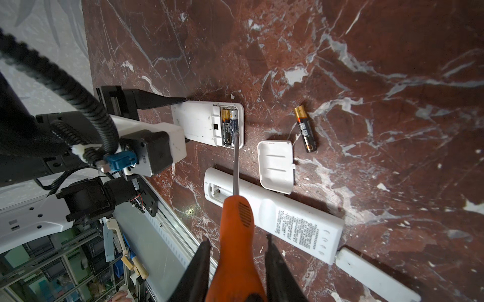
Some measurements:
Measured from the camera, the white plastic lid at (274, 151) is 7.6in away.
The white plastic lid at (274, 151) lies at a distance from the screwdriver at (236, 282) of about 5.6in.
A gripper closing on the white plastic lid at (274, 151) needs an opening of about 1.6in.
